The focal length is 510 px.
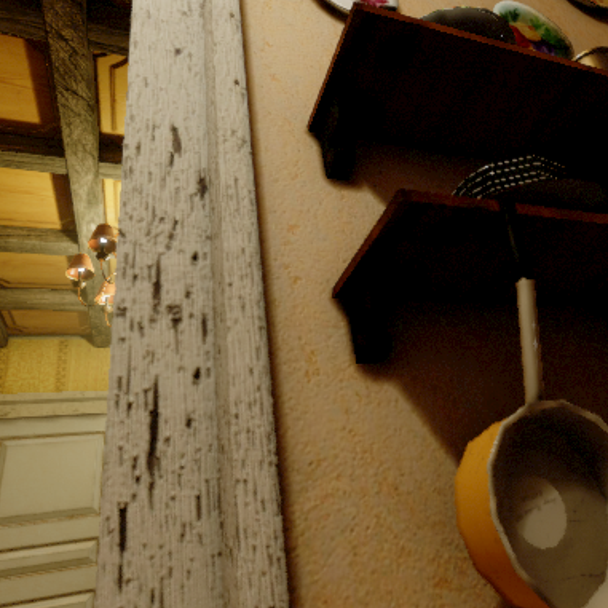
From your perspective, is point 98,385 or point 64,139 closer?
point 64,139

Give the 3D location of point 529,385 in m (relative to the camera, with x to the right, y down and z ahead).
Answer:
(0.30, 0.11, 0.64)

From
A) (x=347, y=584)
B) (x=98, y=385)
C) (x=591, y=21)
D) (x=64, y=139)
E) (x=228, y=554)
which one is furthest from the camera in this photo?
(x=98, y=385)

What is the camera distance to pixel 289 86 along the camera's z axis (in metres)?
1.12

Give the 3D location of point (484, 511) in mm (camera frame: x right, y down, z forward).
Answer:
(205, 234, 563)

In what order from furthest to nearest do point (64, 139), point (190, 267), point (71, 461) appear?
point (71, 461) → point (64, 139) → point (190, 267)

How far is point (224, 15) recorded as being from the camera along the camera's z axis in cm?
107

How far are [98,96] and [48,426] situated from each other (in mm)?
3157

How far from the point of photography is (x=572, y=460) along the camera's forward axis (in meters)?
0.68

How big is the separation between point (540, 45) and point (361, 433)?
55.5 inches

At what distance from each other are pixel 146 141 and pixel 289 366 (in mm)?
476

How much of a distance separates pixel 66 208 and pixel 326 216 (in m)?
2.89

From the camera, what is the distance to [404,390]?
0.85 m

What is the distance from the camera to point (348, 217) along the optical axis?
991 millimetres

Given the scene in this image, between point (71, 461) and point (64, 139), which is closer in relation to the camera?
point (64, 139)

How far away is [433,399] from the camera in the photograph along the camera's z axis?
86 centimetres

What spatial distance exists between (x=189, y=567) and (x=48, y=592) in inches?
172

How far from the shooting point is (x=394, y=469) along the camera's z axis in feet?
2.57

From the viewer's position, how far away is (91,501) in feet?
14.8

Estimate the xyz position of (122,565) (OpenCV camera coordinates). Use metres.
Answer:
(-0.21, 0.31, 0.63)

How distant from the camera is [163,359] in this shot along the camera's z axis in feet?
2.49

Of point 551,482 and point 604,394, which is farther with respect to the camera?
point 604,394

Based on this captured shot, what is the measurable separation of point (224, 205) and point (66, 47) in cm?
189
